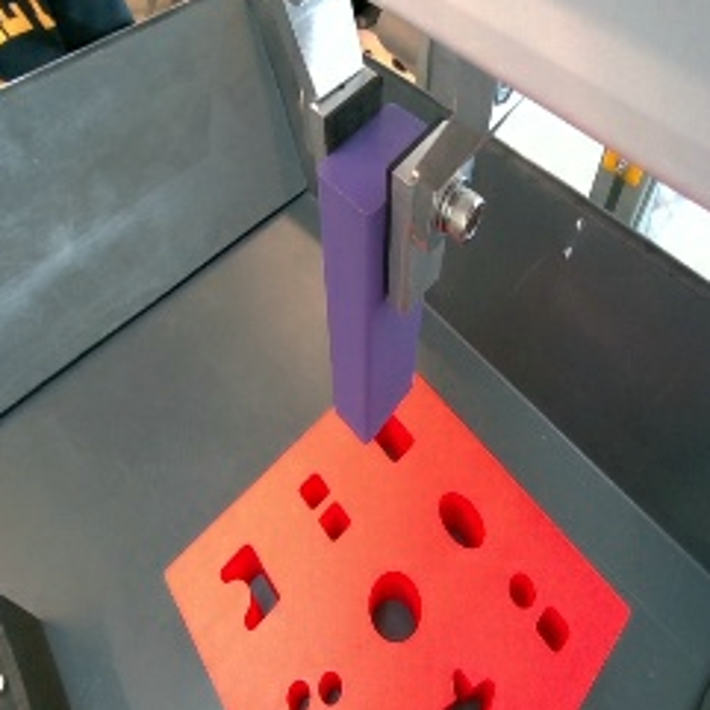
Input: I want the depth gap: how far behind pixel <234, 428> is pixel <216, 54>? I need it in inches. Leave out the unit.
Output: 3.9
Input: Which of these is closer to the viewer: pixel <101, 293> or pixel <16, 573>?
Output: pixel <16, 573>
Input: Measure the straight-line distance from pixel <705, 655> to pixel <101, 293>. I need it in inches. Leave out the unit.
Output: 23.3
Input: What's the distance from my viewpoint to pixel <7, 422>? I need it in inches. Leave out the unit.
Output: 17.7
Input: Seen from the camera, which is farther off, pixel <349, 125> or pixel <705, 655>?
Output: pixel <705, 655>
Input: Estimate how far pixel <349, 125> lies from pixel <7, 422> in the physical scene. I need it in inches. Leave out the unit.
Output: 18.8
